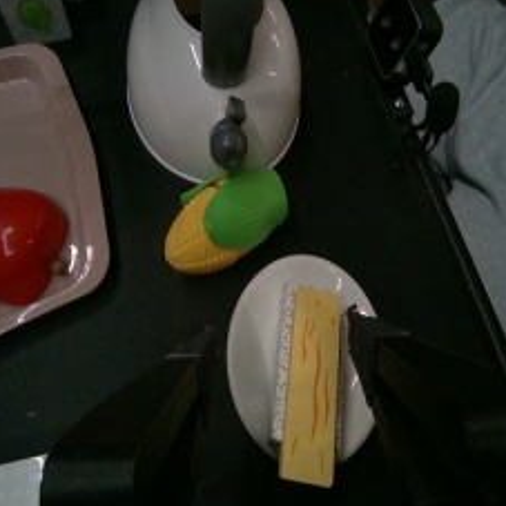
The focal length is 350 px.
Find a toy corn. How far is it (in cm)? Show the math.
Pixel: (221, 219)
Opposite edges: (166, 249), (284, 190)
Size in pixels = sqrt((284 - 166)^2 + (249 - 190)^2) = 132 px
Actual size ≈ 7.0 cm
Distance from the camera = focal length * actual size / size in pixels = 350 * 7.0 / 132 = 18.6 cm
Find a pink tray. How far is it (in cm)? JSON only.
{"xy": [39, 134], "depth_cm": 21.7}
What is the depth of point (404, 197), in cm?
25.3
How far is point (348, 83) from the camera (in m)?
0.272
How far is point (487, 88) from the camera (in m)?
0.364
